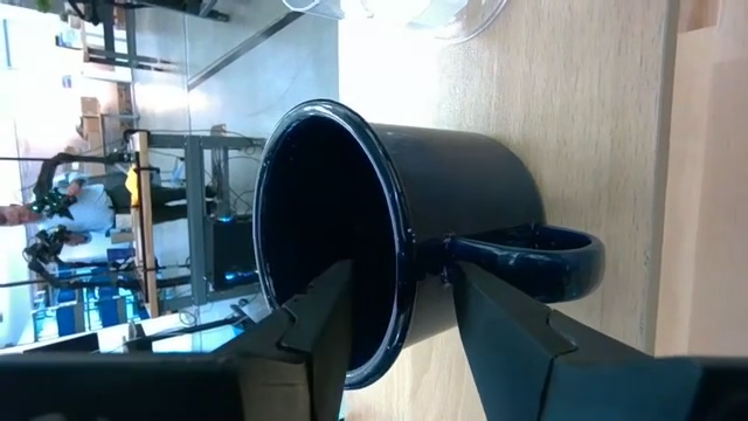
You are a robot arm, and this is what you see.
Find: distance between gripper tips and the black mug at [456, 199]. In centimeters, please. ~3.0 centimeters
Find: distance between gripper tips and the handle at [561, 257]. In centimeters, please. ~4.0 centimeters
